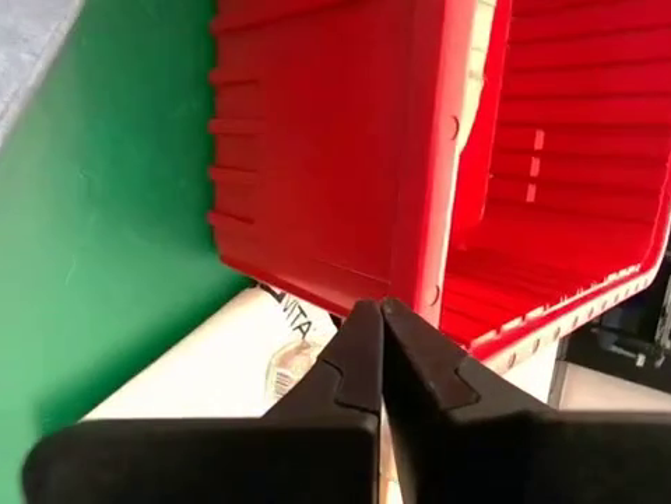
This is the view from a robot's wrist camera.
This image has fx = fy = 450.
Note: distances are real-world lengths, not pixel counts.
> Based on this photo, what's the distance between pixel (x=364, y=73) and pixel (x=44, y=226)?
around 20.1 centimetres
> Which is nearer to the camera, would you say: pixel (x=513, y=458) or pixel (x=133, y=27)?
pixel (x=513, y=458)
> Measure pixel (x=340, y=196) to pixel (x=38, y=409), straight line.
around 23.1 centimetres
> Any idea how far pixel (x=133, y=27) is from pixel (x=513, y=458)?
around 31.0 centimetres
